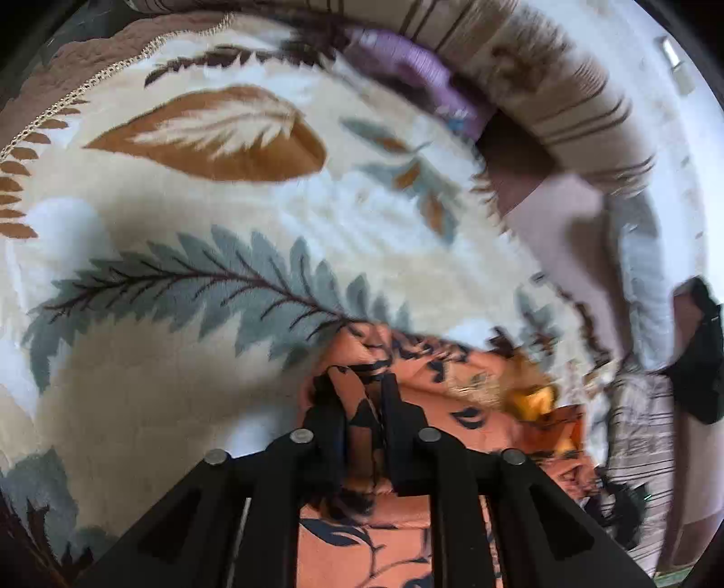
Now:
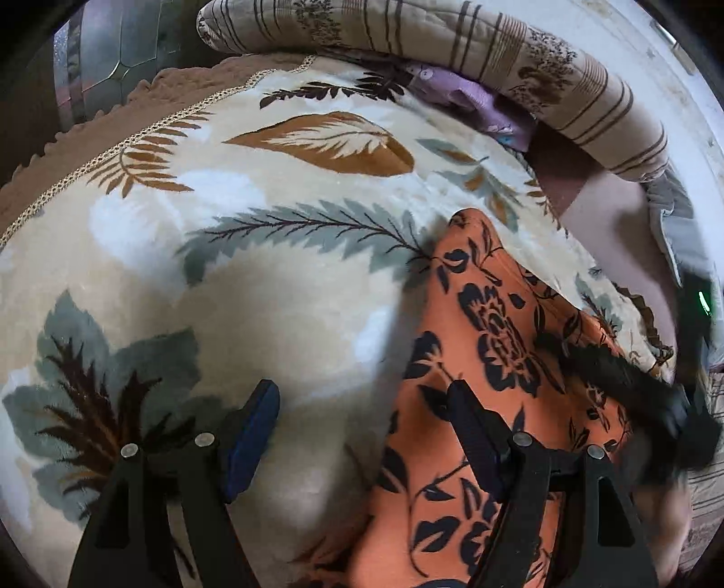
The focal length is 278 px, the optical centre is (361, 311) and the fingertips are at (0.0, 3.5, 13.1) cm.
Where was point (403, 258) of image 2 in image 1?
[286, 321]
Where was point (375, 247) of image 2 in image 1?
[245, 313]
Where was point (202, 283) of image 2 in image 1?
[51, 387]
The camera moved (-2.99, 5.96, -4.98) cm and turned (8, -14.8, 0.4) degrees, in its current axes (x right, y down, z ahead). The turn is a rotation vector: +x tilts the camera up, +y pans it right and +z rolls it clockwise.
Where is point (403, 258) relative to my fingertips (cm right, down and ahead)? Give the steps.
Match in image 1: (286, 321)
Lens distortion: small
With the camera's turn undone = (286, 321) rotated by (-8, 14.8, -0.4) degrees = (359, 360)
Shift in y = 360 - 258 = 102 px
Pixels from centre = 360 - 311 = 49 px
Depth = (focal length * move down - pixels from centre * move ahead) / shift = (278 * 5.96 - 49 * (-4.98)) / 102 = (1656.88 - (-244.02)) / 102 = 1900.9 / 102 = 18.6 cm
Right of the camera = (x - centre x) * depth / focal length = (403 - 361) * 18.6 / 278 = 2.8 cm
Down from the camera = (y - centre y) * depth / focal length = (258 - 311) * 18.6 / 278 = -3.5 cm
From the fingertips = (right, down, depth) - fingertips = (2.8, -3.5, 18.6) - (0.0, 3.5, 13.1) = (2.8, -7.0, 5.5) cm
Between the fingers? no
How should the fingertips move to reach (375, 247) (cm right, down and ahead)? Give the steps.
Match in image 1: (245, 313)
Lens distortion: small
With the camera's turn undone = (245, 313) rotated by (-8, 14.8, -0.4) degrees = (322, 351)
Shift in y = 351 - 247 = 104 px
Pixels from centre = 351 - 311 = 40 px
Depth = (focal length * move down - pixels from centre * move ahead) / shift = (278 * 5.96 - 40 * (-4.98)) / 104 = (1656.88 - (-199.2)) / 104 = 1856.08 / 104 = 17.8 cm
Right of the camera = (x - centre x) * depth / focal length = (375 - 361) * 17.8 / 278 = 0.9 cm
Down from the camera = (y - centre y) * depth / focal length = (247 - 311) * 17.8 / 278 = -4.1 cm
From the fingertips = (right, down, depth) - fingertips = (0.9, -4.1, 17.8) - (0.0, 3.5, 13.1) = (0.9, -7.6, 4.7) cm
Between the fingers? no
